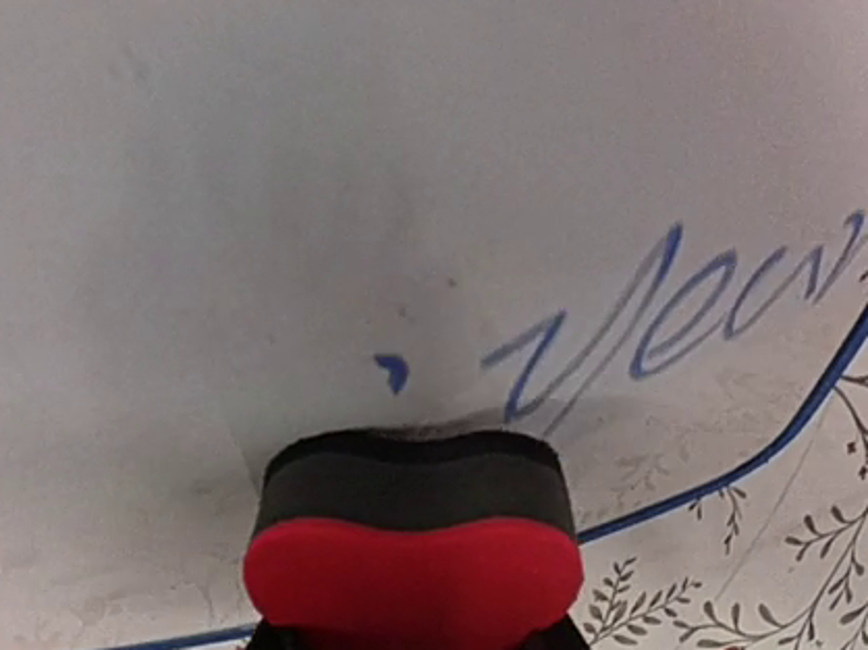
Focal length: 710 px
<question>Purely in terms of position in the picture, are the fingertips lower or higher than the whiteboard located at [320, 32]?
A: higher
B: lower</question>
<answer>B</answer>
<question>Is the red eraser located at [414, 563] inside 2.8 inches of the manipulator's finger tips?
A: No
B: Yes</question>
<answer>B</answer>
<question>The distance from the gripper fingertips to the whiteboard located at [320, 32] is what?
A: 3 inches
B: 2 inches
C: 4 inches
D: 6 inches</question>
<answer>A</answer>
